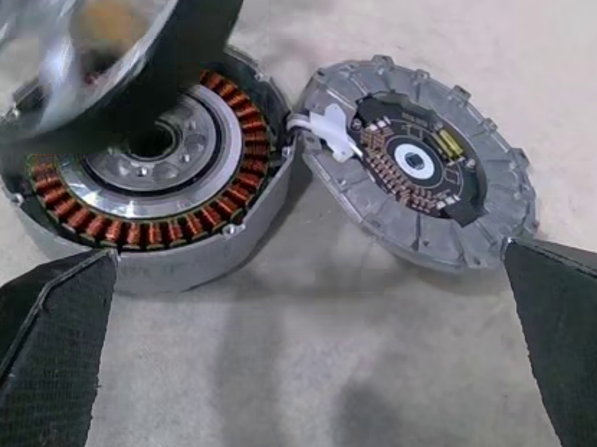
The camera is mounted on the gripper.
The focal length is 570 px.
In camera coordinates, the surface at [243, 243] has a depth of 6.7 in.
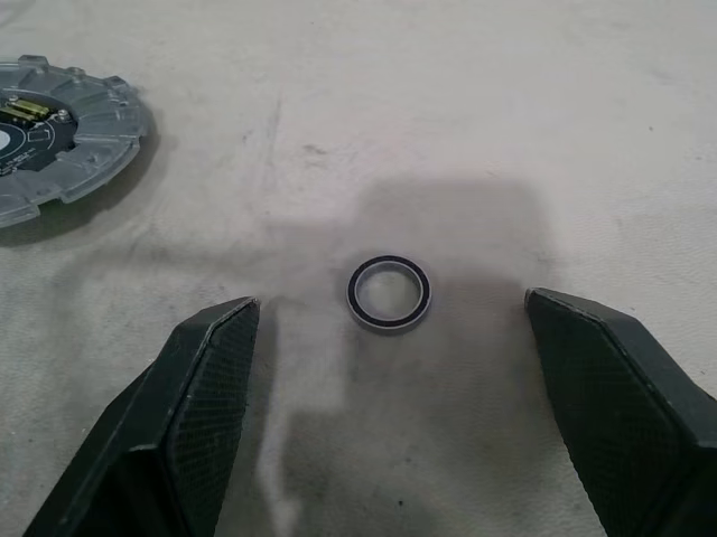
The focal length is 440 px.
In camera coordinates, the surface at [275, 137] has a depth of 5.7 in.
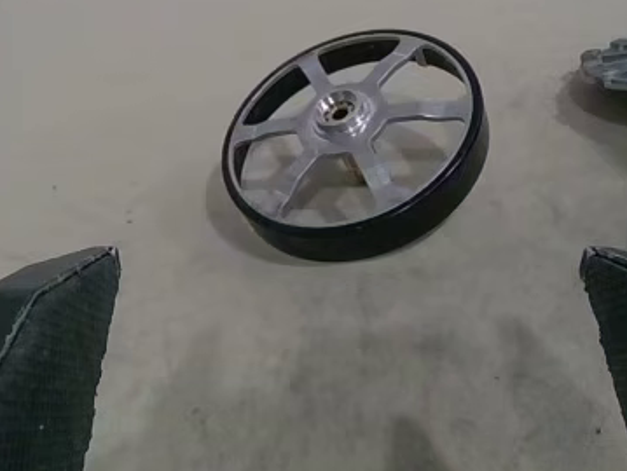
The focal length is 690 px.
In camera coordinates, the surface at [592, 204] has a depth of 8.2 in.
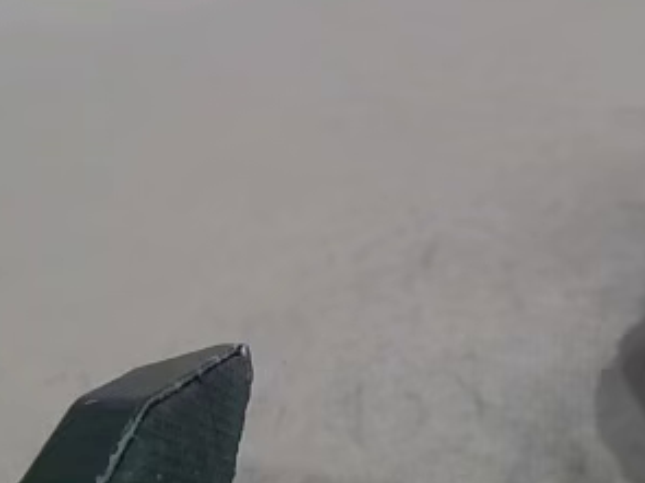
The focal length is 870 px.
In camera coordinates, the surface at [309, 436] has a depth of 8.7 in.
